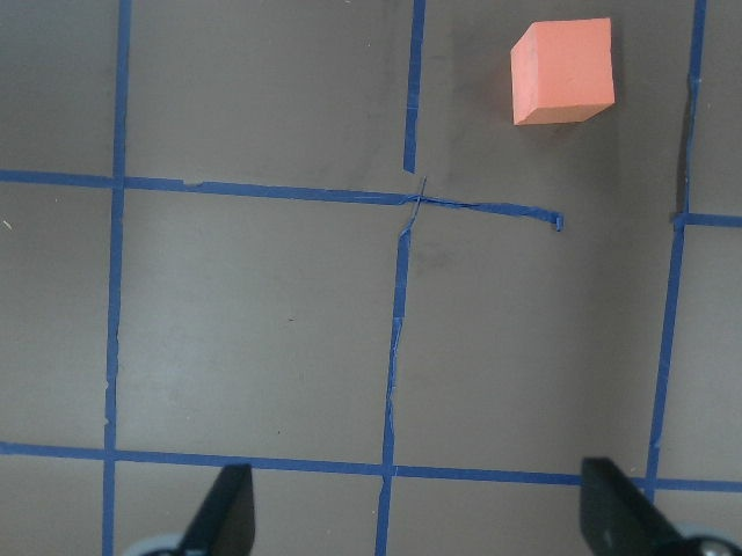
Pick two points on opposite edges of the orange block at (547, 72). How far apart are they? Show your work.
Real size ≈ 7.6 cm
Edges: (513, 74), (611, 69)
Size in pixels = sqrt((611 - 513)^2 + (74 - 69)^2) = 98 px
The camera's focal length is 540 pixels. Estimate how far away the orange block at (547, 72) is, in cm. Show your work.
Depth = focal length * real size / size in pixels = 540 * 7.6 / 98 = 41.9 cm
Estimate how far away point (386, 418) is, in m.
0.48
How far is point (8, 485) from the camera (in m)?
0.47
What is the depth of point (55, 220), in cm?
45.5
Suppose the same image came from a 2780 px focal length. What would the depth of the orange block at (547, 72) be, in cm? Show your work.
Depth = focal length * real size / size in pixels = 2780 * 7.6 / 98 = 215.6 cm
